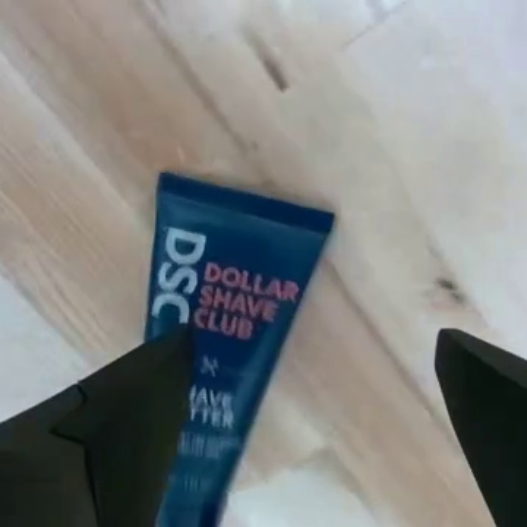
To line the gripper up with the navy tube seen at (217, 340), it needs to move 2.5 cm left.
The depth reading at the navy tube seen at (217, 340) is 12.5 cm.
